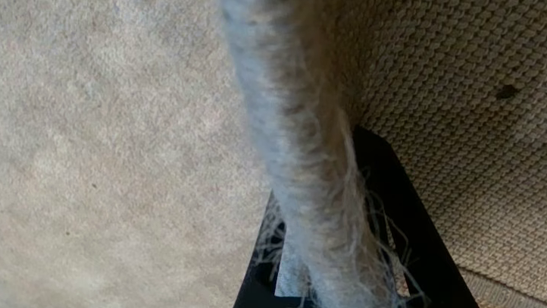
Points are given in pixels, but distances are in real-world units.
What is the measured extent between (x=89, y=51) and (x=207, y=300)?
11.69 inches

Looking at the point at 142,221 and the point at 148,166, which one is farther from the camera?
the point at 142,221

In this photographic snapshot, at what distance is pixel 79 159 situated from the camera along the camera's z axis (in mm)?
400

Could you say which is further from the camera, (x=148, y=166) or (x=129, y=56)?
(x=148, y=166)

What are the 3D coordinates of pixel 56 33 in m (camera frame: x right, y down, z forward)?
(-0.131, -0.073, 0.306)

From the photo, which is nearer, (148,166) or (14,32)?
(14,32)

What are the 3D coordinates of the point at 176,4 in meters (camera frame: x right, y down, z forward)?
(-0.050, -0.078, 0.262)

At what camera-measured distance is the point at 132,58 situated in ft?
0.982

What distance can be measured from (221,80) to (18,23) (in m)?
0.133

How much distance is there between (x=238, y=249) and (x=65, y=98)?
7.09 inches

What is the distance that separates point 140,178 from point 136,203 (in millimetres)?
39

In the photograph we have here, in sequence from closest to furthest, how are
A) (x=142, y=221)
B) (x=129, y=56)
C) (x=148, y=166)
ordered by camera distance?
(x=129, y=56), (x=148, y=166), (x=142, y=221)

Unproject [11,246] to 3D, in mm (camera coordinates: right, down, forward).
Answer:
(-298, 105, 570)

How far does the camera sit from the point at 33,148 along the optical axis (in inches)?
16.07

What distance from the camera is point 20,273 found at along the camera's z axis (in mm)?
624

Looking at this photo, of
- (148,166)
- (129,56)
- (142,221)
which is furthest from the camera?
(142,221)

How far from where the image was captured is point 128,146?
365 millimetres

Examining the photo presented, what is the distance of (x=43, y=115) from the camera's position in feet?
1.218

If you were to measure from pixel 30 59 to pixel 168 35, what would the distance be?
0.373ft

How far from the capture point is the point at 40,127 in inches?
15.12

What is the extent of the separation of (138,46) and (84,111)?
0.087 metres

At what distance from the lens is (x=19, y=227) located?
52.7 cm

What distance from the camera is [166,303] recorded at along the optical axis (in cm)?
54.7
